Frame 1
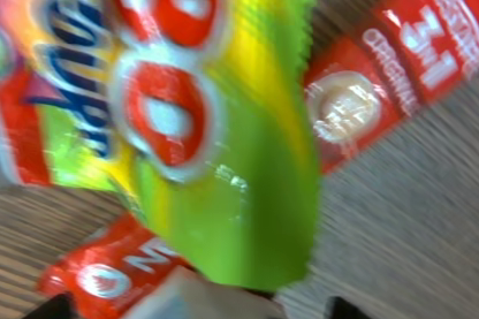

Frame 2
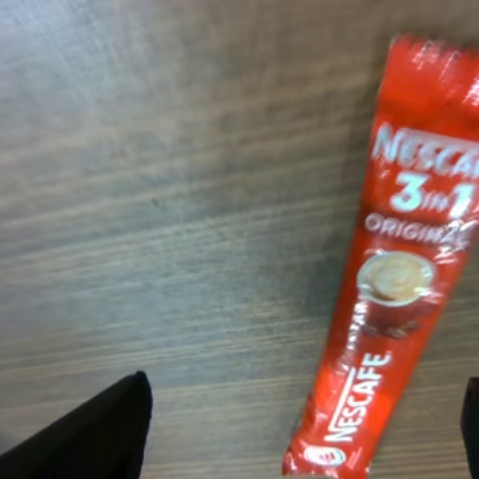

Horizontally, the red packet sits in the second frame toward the right.
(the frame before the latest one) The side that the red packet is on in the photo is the right.
